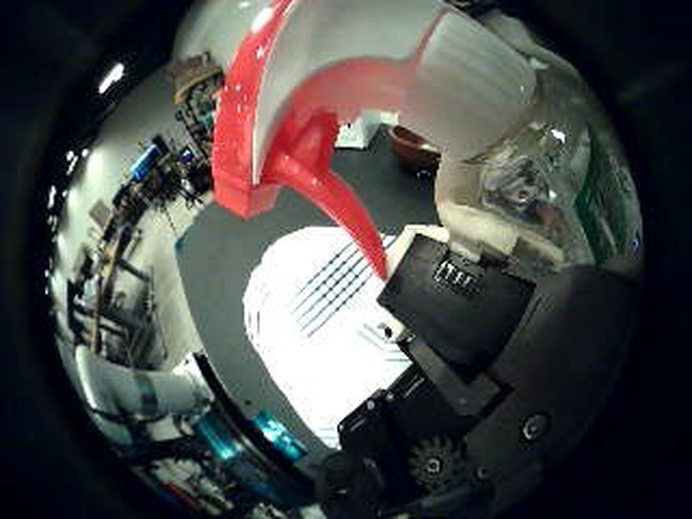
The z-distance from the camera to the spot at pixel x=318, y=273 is 19.3cm.
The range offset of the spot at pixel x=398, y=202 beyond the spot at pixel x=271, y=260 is 12.7cm.
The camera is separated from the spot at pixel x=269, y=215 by 35.1cm.
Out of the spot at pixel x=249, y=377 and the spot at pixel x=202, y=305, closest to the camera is the spot at pixel x=249, y=377.
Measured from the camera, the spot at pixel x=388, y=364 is 16.6cm away.
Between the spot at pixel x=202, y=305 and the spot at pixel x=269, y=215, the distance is 24.6cm.
